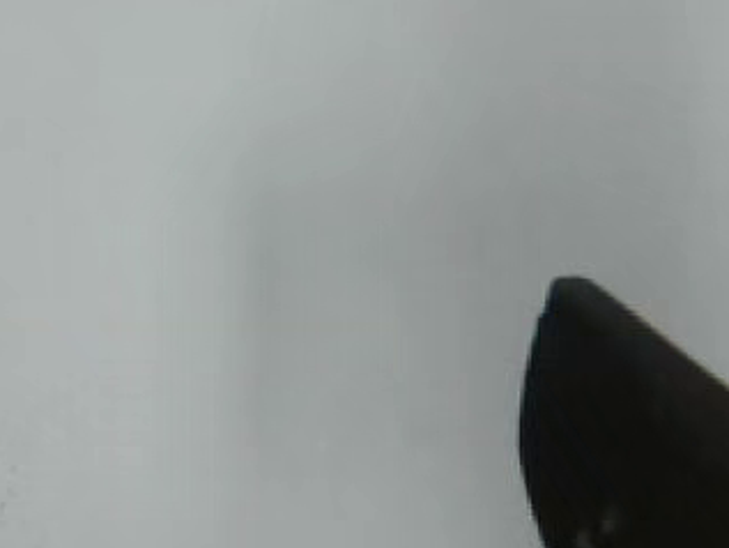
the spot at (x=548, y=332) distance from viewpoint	12 cm
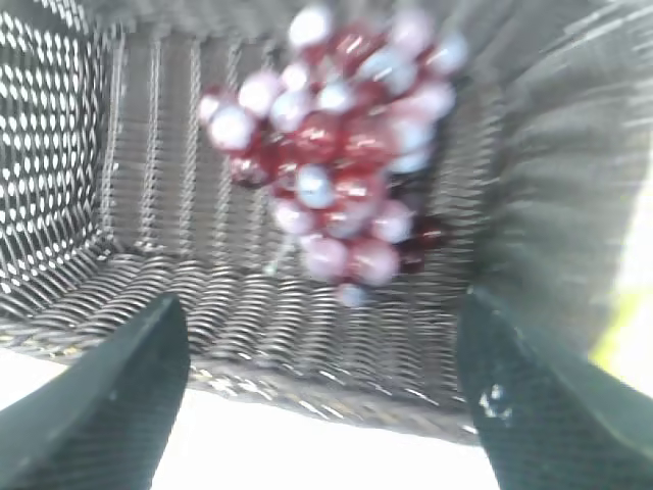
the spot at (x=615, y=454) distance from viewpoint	6 cm
